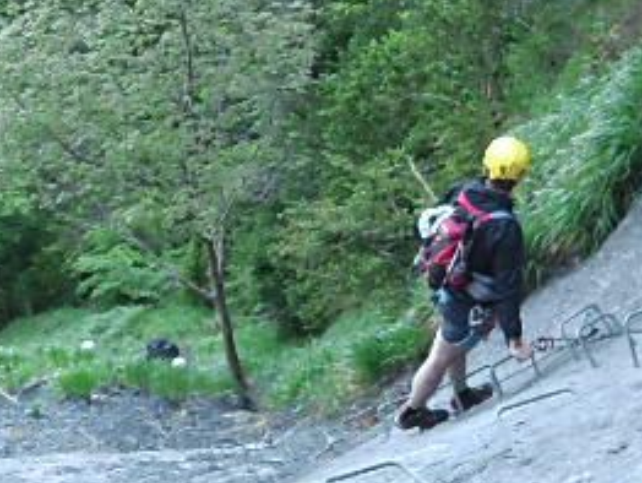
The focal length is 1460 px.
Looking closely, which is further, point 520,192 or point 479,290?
point 520,192

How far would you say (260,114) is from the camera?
1670 cm

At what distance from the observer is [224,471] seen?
13.1 m

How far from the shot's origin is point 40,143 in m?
16.1

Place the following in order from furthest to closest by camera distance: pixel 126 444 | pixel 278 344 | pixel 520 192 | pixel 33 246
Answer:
1. pixel 33 246
2. pixel 278 344
3. pixel 126 444
4. pixel 520 192

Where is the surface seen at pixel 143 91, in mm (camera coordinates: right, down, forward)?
(-1935, -1630, 15817)

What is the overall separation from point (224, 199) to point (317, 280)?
162 cm

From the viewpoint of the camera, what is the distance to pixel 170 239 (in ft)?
56.0

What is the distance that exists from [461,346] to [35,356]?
1143 cm

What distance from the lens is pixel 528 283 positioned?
481 inches

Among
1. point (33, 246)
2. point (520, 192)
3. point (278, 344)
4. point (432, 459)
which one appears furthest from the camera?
point (33, 246)

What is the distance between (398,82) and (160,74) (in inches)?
113

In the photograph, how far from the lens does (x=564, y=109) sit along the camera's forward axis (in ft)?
44.7

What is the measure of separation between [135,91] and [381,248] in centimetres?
319

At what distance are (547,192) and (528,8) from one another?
4411 mm

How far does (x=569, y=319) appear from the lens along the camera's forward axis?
1007 cm

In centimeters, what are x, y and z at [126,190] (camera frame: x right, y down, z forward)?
(-216, -57, 1616)

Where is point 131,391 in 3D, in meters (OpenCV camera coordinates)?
(-2.24, 1.76, 17.37)

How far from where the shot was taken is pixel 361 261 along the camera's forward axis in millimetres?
16040

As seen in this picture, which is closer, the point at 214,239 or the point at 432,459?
the point at 432,459

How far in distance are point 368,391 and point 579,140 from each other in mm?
3465

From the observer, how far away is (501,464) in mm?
6617

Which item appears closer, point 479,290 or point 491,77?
point 479,290
